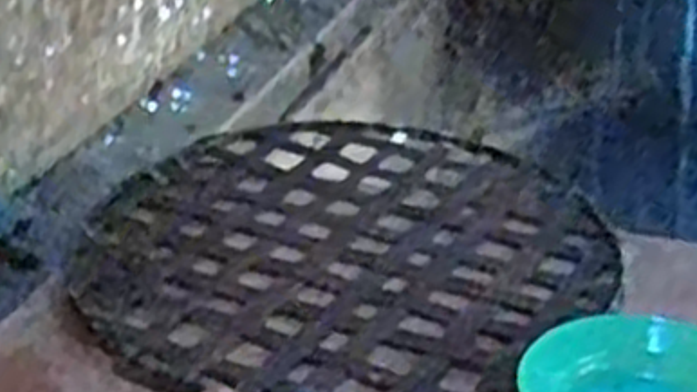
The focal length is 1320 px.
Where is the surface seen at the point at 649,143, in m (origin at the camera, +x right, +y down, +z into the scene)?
(0.473, -0.082, 2.062)

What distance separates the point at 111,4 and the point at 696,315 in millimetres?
695

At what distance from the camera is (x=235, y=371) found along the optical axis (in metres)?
0.868

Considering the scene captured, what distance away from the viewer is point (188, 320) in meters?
0.920

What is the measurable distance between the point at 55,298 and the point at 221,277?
0.119 m

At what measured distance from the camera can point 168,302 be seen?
3.088 feet

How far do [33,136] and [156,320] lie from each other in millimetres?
406

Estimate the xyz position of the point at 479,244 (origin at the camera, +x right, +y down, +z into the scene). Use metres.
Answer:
(0.101, 0.038, 1.017)

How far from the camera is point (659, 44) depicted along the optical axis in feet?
6.838

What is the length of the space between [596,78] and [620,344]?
135.3 centimetres

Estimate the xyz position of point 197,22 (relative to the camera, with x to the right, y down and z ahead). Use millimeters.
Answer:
(-173, -199, 1536)

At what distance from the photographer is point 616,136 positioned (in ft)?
7.094

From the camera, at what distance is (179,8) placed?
1.490 metres

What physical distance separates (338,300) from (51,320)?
0.199 m

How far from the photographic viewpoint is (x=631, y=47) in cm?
210.8

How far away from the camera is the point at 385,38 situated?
1.896 meters

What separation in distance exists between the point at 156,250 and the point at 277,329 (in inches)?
5.34

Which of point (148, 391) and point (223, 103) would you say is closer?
point (148, 391)

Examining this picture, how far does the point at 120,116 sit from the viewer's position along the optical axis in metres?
1.430
